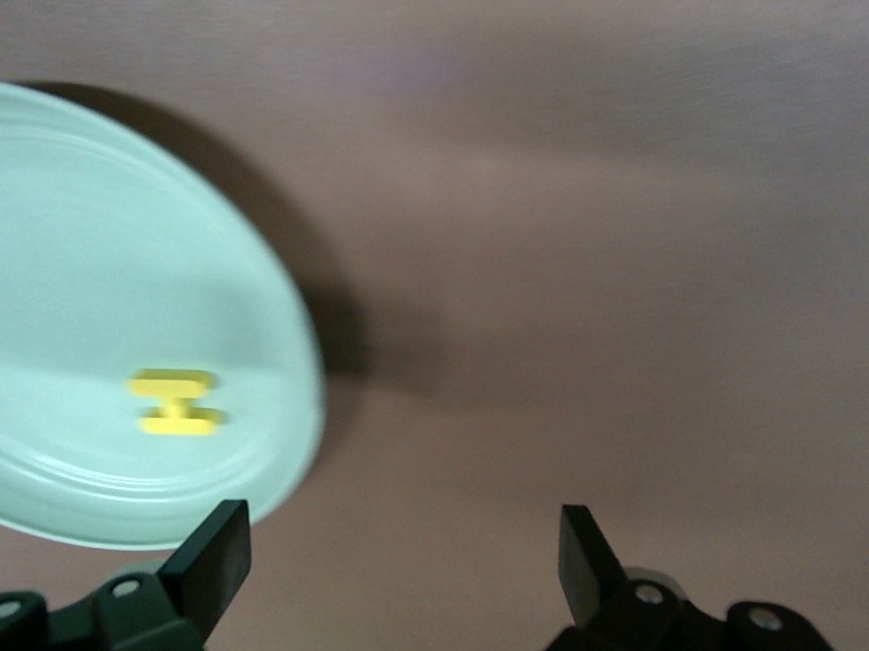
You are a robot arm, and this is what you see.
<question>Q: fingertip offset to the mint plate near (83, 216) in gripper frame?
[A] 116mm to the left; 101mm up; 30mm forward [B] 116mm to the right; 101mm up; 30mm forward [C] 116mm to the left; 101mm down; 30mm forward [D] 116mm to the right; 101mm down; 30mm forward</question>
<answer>A</answer>
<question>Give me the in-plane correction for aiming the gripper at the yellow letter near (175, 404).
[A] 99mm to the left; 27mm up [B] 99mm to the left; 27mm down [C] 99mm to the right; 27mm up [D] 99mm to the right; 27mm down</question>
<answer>A</answer>
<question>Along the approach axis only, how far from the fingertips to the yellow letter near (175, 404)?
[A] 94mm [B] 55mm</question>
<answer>B</answer>
